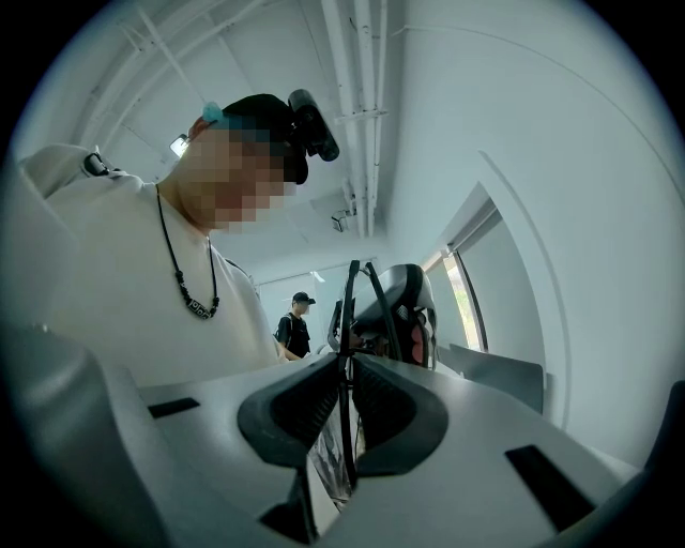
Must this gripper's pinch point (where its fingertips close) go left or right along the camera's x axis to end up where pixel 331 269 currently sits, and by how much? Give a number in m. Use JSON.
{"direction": "left", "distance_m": 0.240}

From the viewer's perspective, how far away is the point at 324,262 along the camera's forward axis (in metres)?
2.82

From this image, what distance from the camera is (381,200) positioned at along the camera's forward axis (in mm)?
2493

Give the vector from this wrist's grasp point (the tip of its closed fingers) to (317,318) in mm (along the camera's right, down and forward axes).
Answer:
(-465, 705, 2526)

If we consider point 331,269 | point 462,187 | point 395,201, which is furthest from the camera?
point 331,269

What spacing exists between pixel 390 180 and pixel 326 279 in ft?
6.02

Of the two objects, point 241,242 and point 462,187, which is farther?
point 241,242

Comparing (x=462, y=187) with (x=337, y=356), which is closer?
(x=337, y=356)

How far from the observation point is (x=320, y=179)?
94.20 inches

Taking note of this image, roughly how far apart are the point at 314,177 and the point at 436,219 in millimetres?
2060

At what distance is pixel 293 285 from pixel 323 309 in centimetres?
71.6

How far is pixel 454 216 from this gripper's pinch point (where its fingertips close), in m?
1.09

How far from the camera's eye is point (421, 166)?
1.10 m

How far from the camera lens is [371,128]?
1.20 m

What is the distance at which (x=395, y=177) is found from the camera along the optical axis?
176.4 centimetres

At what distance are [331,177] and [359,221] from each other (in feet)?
2.80

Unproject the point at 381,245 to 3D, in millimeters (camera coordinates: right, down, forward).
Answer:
(628, -483, 2746)

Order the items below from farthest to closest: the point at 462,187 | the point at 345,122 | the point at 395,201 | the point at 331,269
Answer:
the point at 331,269, the point at 395,201, the point at 345,122, the point at 462,187

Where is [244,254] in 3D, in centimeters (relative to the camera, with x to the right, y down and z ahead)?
(-215.1, -40.9, 310.7)

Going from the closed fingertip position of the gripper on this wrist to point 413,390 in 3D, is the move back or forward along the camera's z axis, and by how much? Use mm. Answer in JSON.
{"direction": "back", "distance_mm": 48}

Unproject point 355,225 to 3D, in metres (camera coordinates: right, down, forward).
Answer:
(0.190, -0.876, 2.865)

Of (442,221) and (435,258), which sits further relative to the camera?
(435,258)

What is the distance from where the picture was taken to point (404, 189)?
159.3 cm

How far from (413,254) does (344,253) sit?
137.6 centimetres

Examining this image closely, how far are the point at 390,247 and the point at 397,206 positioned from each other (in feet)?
2.94

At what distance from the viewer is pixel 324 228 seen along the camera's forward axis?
9.779 feet

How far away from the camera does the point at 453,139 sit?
63.8cm
